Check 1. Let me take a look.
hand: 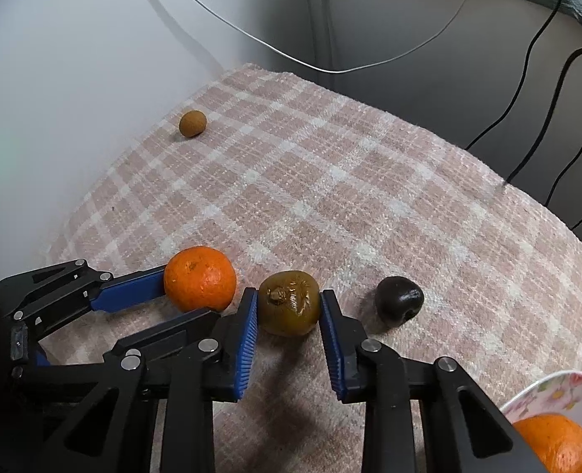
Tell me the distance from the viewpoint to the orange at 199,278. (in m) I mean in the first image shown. 0.120 m
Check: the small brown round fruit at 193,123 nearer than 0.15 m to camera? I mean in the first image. No
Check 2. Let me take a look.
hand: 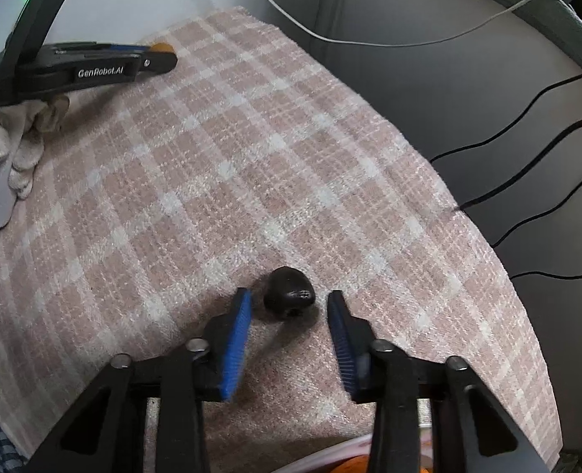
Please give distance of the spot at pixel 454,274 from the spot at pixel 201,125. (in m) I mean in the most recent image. 0.200 m
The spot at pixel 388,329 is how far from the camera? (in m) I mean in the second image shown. 0.134 m
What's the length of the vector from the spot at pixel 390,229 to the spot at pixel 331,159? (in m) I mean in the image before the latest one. 0.069 m
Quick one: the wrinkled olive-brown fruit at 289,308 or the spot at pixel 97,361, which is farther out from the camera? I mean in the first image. The spot at pixel 97,361
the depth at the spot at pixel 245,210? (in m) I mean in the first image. 0.171 m
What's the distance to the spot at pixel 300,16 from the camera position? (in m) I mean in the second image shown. 0.286 m
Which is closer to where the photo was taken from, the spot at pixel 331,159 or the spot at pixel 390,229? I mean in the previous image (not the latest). The spot at pixel 390,229
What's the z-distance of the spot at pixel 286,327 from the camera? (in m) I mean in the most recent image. 0.128 m
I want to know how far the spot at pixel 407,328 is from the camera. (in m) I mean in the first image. 0.121 m
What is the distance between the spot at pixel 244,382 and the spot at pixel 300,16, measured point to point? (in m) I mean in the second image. 0.443 m
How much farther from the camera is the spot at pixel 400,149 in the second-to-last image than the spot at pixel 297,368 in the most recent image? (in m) 0.053 m
